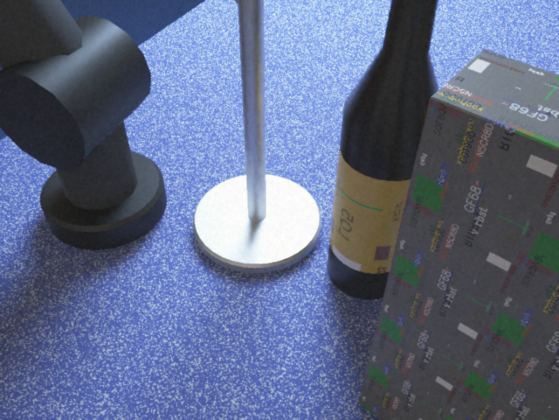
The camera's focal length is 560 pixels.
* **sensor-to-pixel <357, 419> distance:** 44.1 cm
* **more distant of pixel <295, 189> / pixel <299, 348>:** Pixel <295, 189>
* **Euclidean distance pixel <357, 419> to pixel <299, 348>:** 7.8 cm
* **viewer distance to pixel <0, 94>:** 45.8 cm
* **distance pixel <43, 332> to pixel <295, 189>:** 28.7 cm
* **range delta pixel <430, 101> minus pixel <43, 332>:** -25.0 cm
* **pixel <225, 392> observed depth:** 45.7 cm
